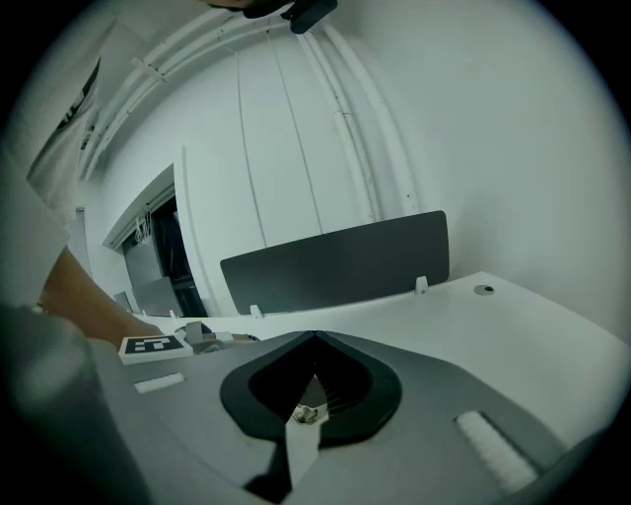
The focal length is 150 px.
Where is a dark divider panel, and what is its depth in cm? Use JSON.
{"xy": [335, 261], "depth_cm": 46.6}
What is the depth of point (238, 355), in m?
0.063
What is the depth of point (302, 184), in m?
0.696
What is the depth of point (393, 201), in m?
0.663
